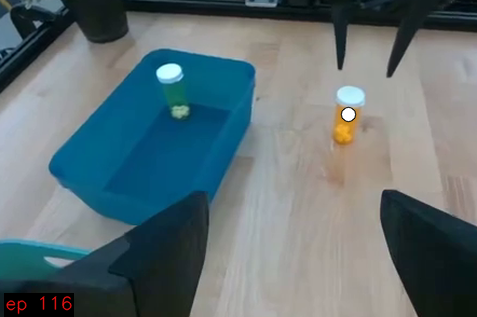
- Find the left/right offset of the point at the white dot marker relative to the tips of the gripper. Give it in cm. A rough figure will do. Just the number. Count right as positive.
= 7
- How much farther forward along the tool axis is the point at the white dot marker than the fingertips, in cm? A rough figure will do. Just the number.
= 24
